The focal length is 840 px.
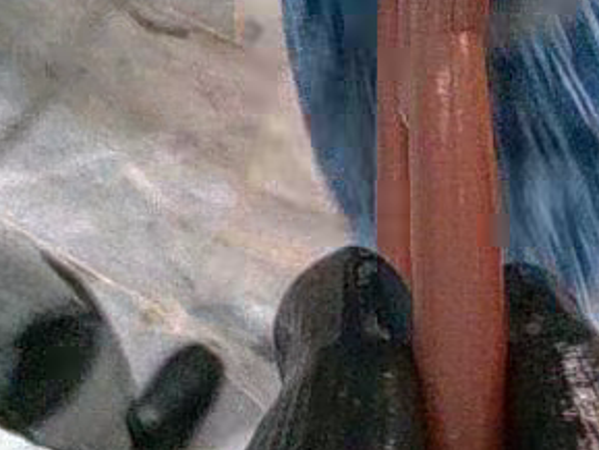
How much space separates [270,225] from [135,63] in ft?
0.857

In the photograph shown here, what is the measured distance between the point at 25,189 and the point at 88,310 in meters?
0.479

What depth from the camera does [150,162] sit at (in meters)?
0.915

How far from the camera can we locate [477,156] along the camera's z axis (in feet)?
0.269

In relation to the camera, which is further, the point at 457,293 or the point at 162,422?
the point at 162,422

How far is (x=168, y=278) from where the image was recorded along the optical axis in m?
0.858

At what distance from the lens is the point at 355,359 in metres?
0.069

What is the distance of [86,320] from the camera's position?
0.494m

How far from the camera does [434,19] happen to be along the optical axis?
0.090 meters

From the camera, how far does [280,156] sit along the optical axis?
88.6 centimetres

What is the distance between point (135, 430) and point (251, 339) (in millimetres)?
138

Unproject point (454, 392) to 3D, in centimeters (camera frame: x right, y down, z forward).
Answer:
(1.3, 1.4, 6.9)

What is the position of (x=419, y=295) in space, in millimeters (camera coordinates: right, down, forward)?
(11, 6, 76)

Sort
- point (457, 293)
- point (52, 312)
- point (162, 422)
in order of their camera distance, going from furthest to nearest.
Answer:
point (162, 422) > point (52, 312) > point (457, 293)

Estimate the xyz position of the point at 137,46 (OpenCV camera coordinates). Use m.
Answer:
(-0.181, -0.201, 0.976)

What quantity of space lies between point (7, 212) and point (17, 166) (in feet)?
0.178

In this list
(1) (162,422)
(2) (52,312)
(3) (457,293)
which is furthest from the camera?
(1) (162,422)

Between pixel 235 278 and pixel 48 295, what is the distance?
15.53 inches

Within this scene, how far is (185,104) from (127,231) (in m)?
0.155

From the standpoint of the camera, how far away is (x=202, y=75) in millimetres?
944

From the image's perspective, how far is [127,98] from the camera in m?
0.952
